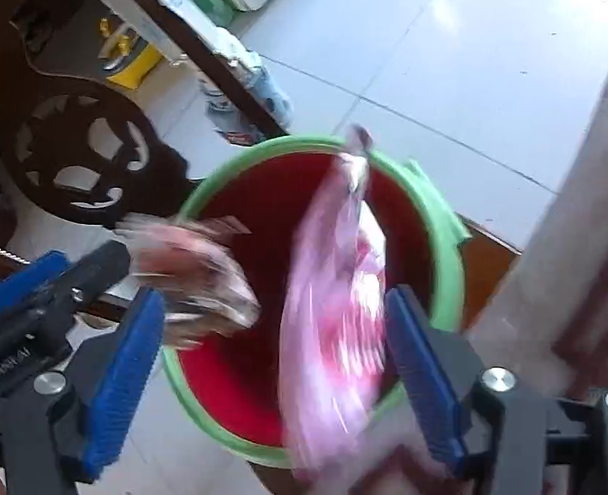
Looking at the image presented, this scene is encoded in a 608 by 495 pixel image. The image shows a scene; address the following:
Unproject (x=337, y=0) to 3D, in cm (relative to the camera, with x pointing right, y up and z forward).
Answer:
(12.1, 79.5, 127.8)

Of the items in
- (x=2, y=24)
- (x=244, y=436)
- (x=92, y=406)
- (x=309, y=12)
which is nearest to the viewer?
(x=92, y=406)

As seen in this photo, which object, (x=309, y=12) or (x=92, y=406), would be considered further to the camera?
(x=309, y=12)

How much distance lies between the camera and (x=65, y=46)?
2043 millimetres

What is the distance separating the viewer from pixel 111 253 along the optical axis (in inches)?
7.10

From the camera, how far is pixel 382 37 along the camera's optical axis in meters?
1.159

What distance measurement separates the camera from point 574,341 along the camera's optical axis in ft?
0.515

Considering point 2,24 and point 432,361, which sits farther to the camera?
point 2,24

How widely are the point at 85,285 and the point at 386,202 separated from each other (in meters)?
0.228

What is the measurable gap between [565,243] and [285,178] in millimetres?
245

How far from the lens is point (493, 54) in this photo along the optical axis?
98.4cm

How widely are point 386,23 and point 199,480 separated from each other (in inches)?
53.78

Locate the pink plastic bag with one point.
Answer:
(339, 313)

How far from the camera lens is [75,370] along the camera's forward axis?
0.083m

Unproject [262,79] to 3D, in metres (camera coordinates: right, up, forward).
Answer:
(-0.053, 0.220, 0.552)

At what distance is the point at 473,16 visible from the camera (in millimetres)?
1038

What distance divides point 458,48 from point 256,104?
773 millimetres

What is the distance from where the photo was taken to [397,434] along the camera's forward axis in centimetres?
19.3
